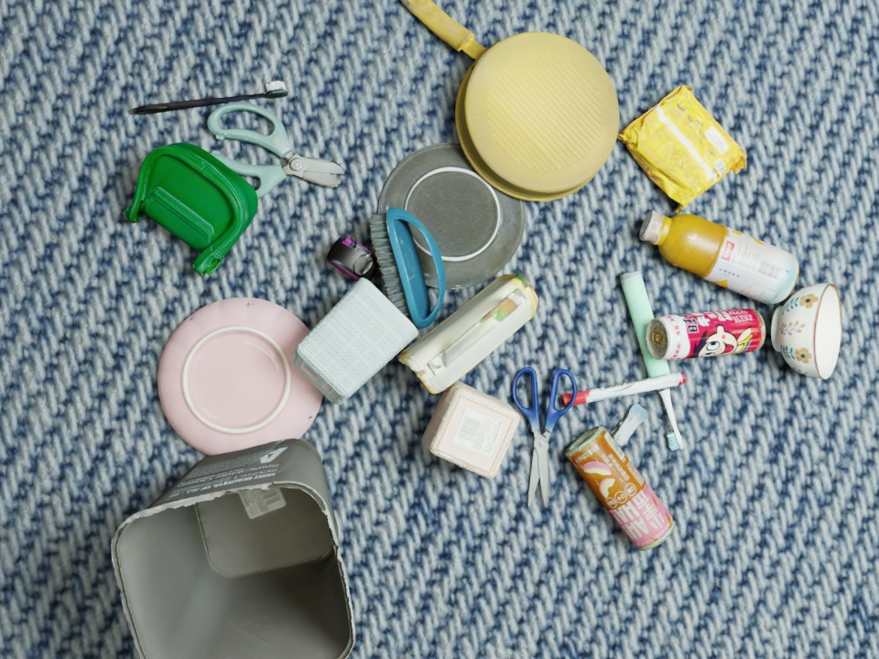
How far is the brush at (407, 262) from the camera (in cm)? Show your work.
Edges: (393, 207), (429, 326)
True span across the view ≈ 14.2 cm
Span in the image = √((429 − 393)² + (326 − 207)²) = 124 px
Focal length ≈ 840 px
Depth = focal length × true span ÷ span in the image = 840 × 14.2 ÷ 124 = 96.2 cm
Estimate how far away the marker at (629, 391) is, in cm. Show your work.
Edges: (561, 401), (686, 377)
True span across the view ≈ 15.2 cm
Span in the image = √((686 − 561)² + (401 − 377)²) = 127 px
Depth = focal length × true span ÷ span in the image = 840 × 15.2 ÷ 127 = 100.5 cm
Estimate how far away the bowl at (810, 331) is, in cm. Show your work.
Edges: (824, 283), (824, 379)
True span across the view ≈ 11.5 cm
Span in the image = 379 − 283 = 96 px
Depth = focal length × true span ÷ span in the image = 840 × 11.5 ÷ 96 = 100.6 cm
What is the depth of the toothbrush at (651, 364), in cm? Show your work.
Edges: (629, 271), (681, 448)
True span across the view ≈ 22.4 cm
Span in the image = √((681 − 629)² + (448 − 271)²) = 184 px
Depth = focal length × true span ÷ span in the image = 840 × 22.4 ÷ 184 = 102.3 cm
